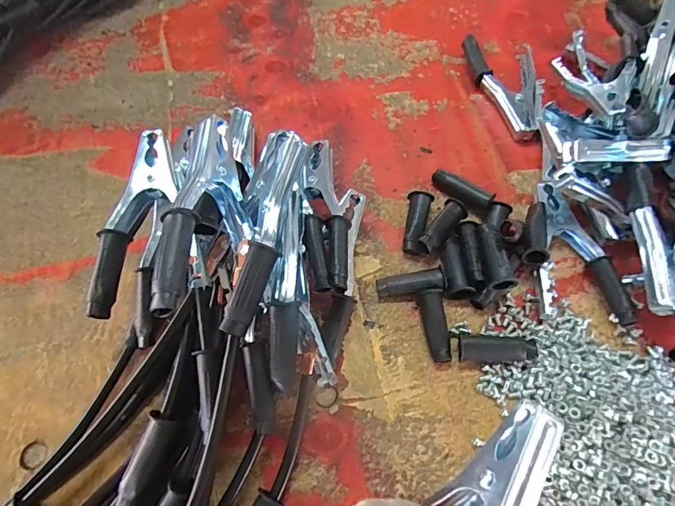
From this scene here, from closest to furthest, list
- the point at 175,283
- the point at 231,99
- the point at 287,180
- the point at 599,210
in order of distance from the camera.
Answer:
the point at 175,283, the point at 287,180, the point at 599,210, the point at 231,99

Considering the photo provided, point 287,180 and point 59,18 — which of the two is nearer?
point 287,180

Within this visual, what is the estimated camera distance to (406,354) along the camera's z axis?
348mm

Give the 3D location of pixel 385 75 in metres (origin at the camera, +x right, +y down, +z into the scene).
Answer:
(0.058, -0.216, 0.488)

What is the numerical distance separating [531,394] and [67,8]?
67.4cm

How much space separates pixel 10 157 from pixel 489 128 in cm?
52.1

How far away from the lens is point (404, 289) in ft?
1.175

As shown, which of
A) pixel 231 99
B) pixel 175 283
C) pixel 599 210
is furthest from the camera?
pixel 231 99

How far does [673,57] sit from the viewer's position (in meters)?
0.395

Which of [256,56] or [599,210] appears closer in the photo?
[599,210]

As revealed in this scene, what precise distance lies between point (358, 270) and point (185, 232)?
7.17 inches

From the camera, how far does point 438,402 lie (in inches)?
13.07

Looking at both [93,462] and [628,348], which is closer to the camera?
[93,462]

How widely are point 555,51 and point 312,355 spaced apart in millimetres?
484

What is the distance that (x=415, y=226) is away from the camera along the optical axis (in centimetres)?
38.7

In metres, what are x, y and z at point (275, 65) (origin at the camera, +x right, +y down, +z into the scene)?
(-0.076, -0.231, 0.495)

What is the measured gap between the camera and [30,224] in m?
0.393

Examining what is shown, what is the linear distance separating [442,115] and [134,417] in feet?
1.407

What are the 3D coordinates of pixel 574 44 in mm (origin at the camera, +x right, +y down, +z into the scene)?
(282, -248, 479)

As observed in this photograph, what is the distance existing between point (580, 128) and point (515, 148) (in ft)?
0.204

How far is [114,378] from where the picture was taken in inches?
12.98

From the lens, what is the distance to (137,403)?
0.321m

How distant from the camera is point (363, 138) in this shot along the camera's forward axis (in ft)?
1.472
